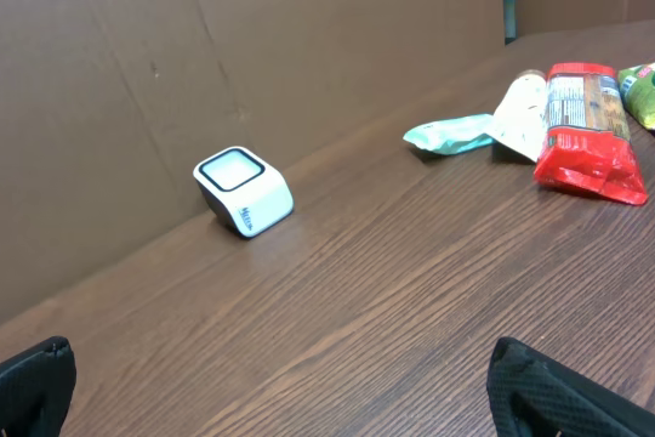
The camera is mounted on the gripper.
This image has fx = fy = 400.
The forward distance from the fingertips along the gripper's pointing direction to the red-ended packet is 280 mm.
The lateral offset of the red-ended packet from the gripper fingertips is 290 mm right.
